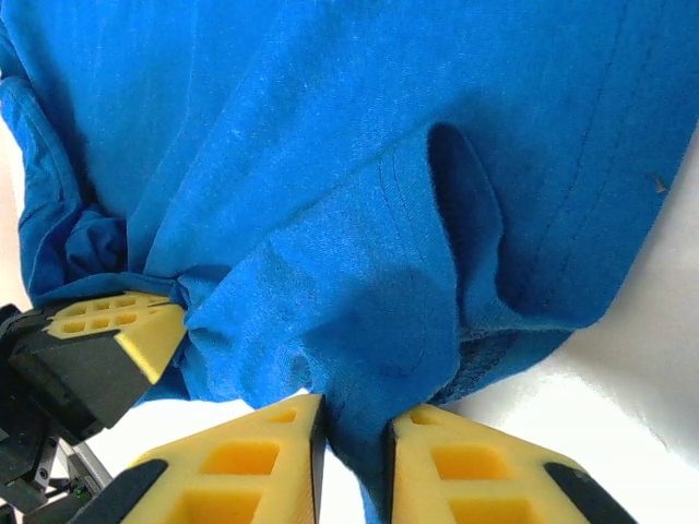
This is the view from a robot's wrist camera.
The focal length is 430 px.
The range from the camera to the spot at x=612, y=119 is 0.083 m.
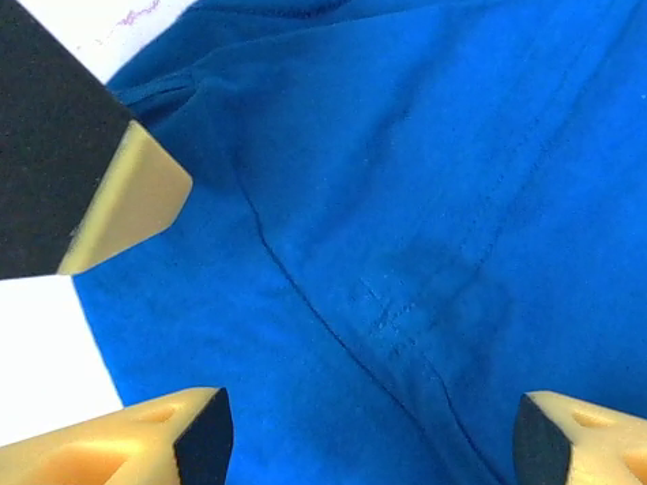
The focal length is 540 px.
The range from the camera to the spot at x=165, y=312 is 0.167 m.
